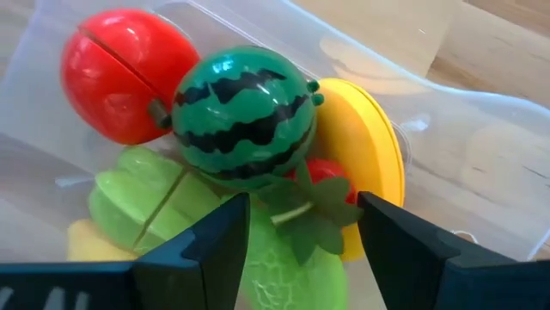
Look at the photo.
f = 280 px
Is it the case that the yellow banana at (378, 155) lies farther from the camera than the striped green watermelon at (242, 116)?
Yes
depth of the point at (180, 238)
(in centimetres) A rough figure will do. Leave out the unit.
7
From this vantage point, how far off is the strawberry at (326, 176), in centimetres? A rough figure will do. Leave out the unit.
12
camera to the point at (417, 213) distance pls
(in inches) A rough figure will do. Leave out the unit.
6
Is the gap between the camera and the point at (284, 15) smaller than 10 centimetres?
No
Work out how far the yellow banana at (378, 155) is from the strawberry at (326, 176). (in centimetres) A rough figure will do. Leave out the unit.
3
